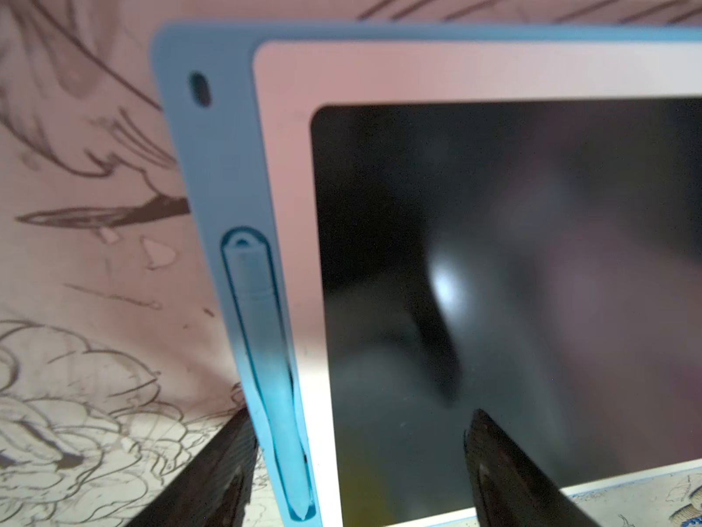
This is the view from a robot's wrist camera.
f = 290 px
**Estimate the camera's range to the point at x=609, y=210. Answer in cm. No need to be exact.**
The point at x=609, y=210 sits about 7 centimeters away.

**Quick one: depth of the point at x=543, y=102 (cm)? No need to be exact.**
Maybe 6 centimeters.

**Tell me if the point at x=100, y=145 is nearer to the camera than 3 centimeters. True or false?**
false

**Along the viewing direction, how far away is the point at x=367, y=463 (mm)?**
Close to 106 millimeters.

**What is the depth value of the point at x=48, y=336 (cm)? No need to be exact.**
Estimated at 7 centimeters.

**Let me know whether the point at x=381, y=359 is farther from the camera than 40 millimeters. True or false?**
true

